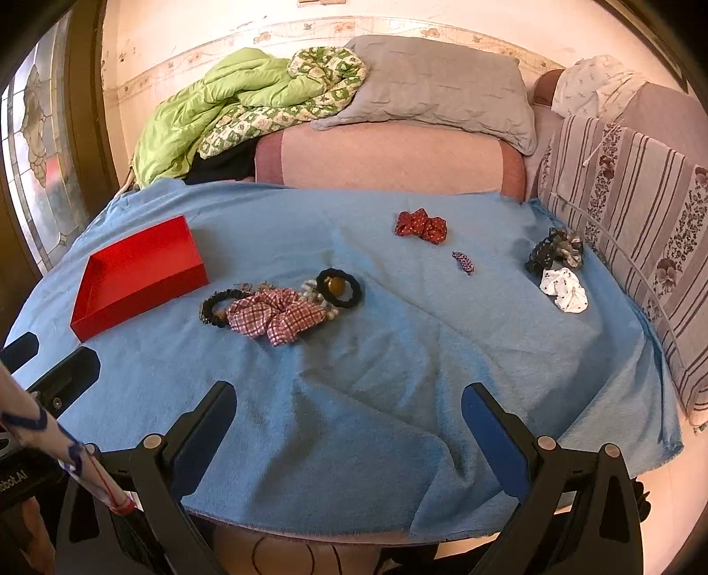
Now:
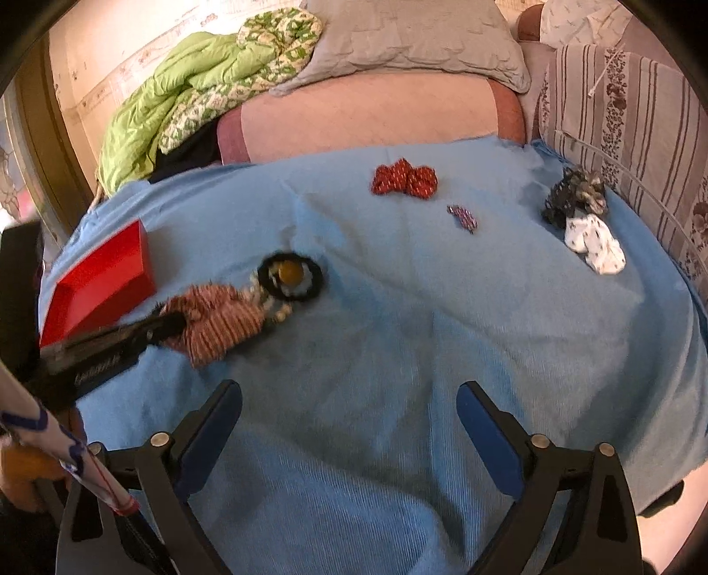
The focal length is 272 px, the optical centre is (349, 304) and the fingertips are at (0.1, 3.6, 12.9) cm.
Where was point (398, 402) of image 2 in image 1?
[416, 377]
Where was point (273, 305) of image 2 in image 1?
[326, 307]
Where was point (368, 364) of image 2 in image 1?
[395, 353]
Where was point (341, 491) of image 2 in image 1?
[380, 427]
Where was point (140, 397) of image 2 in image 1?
[202, 366]
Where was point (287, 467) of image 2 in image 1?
[344, 409]
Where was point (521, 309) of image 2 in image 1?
[500, 330]
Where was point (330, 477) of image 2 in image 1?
[373, 416]
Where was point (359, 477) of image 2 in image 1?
[392, 418]
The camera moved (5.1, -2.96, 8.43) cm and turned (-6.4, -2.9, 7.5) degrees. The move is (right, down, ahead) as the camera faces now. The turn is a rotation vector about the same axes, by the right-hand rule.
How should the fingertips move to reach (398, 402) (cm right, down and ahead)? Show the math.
Match in image 1: (416, 377)
Lens distortion: small
With the camera's turn undone = (416, 377) rotated by (6.4, 2.9, -7.5) degrees = (436, 336)
Shift in y = 336 − 402 = -66 px
Pixels from centre = 336 − 304 = 32 px
Depth = (focal length × move down − pixels from centre × move ahead) / shift = (272 × (-2.96) − 32 × 8.43) / (-66) = (-805.12 − 269.76) / (-66) = -1074.88 / (-66) = 16.3 cm
Right of the camera ≈ 3.2 cm
Down from the camera ≈ 6.2 cm
Offset = (right, down, depth) − fingertips = (3.2, 6.2, 16.3) − (0.1, 3.6, 12.9) = (3.1, 2.6, 3.4) cm
Between the fingers? no
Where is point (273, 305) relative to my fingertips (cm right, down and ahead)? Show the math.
Match in image 1: (326, 307)
Lens distortion: small
With the camera's turn undone = (326, 307) rotated by (6.4, 2.9, -7.5) degrees = (338, 279)
Shift in x = 338 − 273 = 65 px
Pixels from centre = 338 − 349 = -11 px
Depth = (focal length × move right − pixels from centre × move ahead) / shift = (272 × 5.1 − (-11) × 8.43) / 65 = (1387.2 − (-92.73)) / 65 = 1479.93 / 65 = 22.8 cm
Right of the camera = (x − centre x) × depth / focal length = (273 − 349) × 22.8 / 272 = -6.4 cm
Down from the camera = (y − centre y) × depth / focal length = (305 − 304) × 22.8 / 272 = 0.1 cm
Offset = (right, down, depth) − fingertips = (-6.4, 0.1, 22.8) − (0.1, 3.6, 12.9) = (-6.5, -3.5, 9.9) cm
Between the fingers? no
